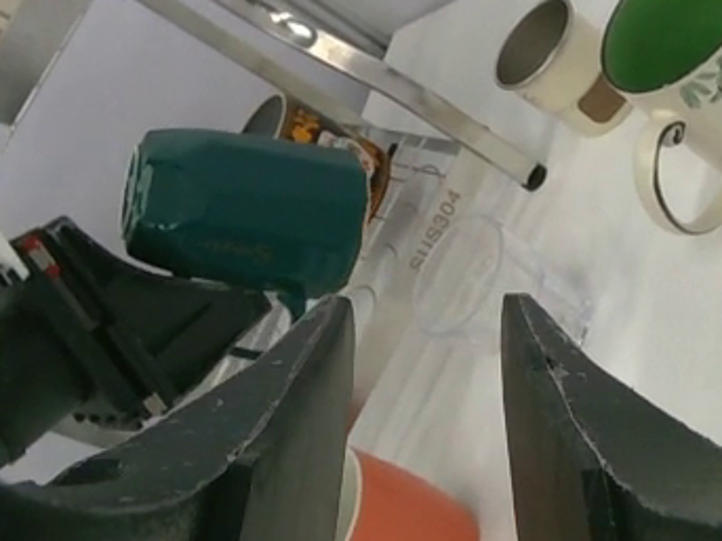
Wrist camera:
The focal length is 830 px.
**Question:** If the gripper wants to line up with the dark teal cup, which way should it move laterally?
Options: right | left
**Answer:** left

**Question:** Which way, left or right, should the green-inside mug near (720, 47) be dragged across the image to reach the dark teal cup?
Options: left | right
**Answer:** left

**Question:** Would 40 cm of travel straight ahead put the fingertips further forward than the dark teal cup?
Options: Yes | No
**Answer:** Yes

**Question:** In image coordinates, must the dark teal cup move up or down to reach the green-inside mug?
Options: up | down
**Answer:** up

